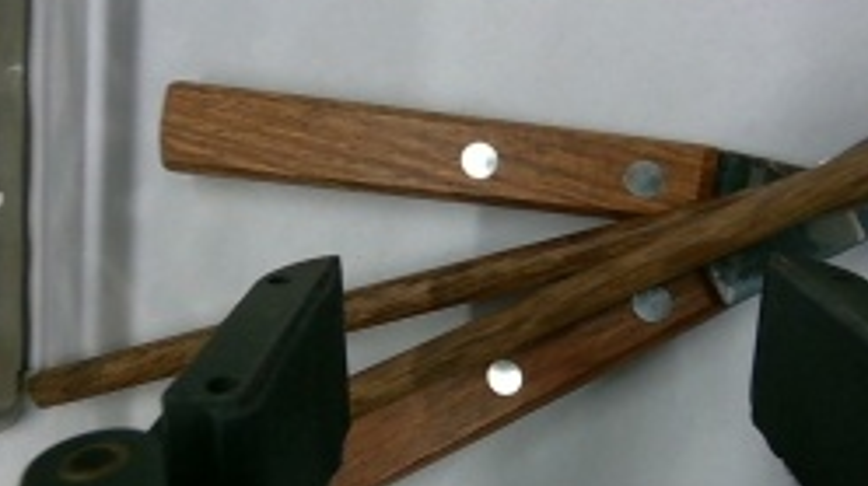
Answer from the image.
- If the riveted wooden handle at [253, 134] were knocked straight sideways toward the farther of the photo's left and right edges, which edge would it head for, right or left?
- right
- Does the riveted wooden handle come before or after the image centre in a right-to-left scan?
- after
